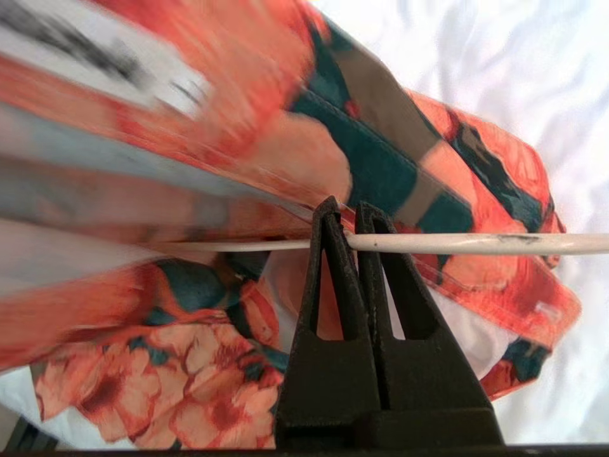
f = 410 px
The spot at (244, 370) and the spot at (597, 337) differ in depth, and the closer of them is the spot at (597, 337).
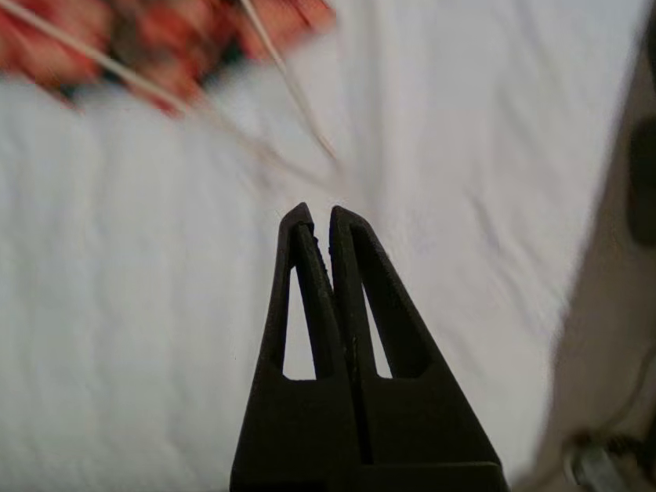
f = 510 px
The spot at (251, 5) and the spot at (578, 477) differ in depth, and the closer of them is the spot at (251, 5).
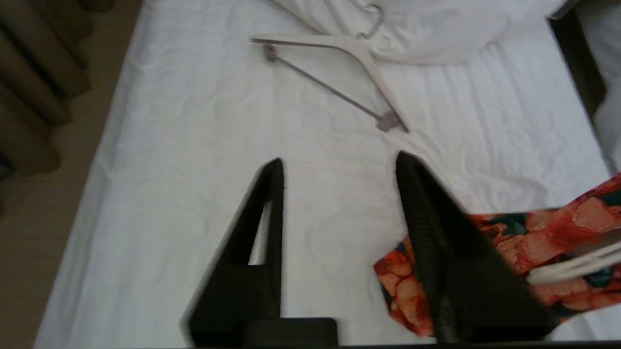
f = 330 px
The spot at (180, 229) and the spot at (352, 170) differ in depth, and the closer of them is the spot at (180, 229).
